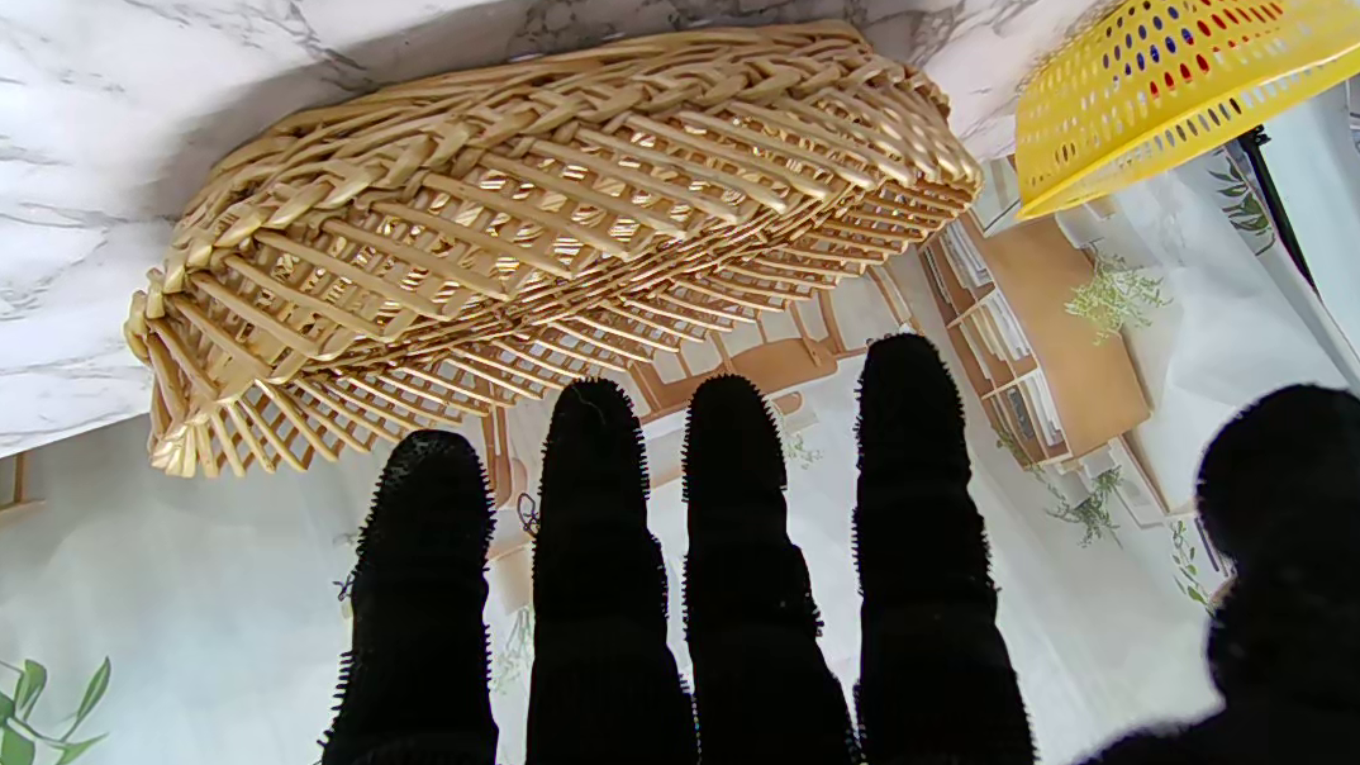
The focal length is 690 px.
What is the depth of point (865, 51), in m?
0.237
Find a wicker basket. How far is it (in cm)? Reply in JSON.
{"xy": [486, 229], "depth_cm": 17.0}
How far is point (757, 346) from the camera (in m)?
0.800
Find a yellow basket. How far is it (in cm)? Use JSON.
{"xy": [1235, 37], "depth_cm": 30.5}
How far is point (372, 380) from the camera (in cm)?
30.9
